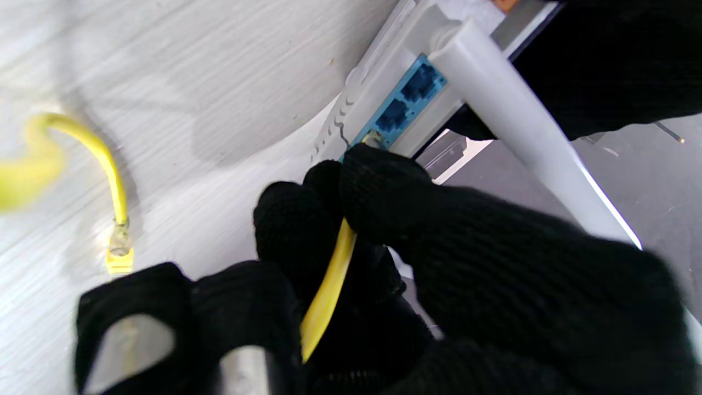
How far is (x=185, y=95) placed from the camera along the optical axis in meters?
0.128

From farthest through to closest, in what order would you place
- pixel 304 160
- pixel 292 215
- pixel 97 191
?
pixel 304 160 > pixel 97 191 > pixel 292 215

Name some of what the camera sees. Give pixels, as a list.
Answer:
- yellow Ethernet cable (329, 286)

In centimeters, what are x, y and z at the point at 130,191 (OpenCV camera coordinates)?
(-10.7, -0.4, 14.6)

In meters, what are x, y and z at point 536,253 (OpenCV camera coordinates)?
(0.031, 0.009, 0.049)

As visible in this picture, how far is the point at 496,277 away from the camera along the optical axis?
0.164 ft

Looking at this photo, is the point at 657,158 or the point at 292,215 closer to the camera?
the point at 292,215

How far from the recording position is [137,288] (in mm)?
59

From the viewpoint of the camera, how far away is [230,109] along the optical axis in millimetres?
154

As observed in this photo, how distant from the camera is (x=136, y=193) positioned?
150mm

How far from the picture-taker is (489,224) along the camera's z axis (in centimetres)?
5.5

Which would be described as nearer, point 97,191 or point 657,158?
point 97,191

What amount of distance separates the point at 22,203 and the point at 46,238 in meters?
0.027

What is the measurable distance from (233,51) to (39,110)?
0.231ft

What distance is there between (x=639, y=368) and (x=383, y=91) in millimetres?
96

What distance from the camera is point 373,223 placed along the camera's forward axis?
7.6 centimetres

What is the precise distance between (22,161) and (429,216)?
0.134 m

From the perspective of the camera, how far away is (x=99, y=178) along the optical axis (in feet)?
0.418
